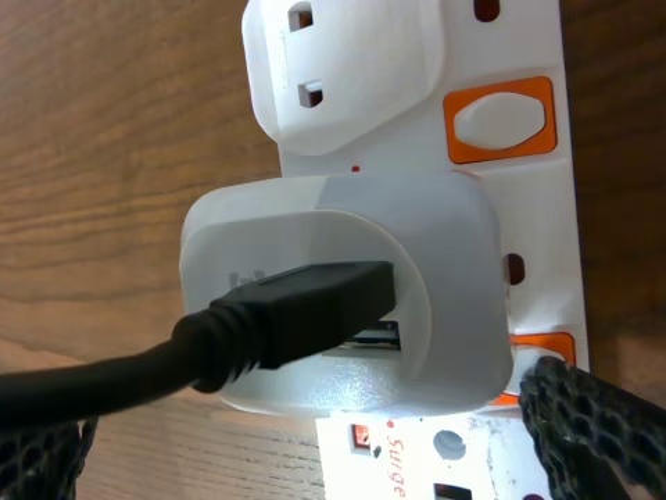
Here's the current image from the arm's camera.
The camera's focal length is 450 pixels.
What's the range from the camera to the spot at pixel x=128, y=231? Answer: 0.178 m
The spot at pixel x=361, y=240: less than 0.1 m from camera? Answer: yes
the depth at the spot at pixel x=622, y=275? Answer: 0.115 m
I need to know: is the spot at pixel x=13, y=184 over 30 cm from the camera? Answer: no
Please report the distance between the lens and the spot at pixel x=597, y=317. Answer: 0.118 m
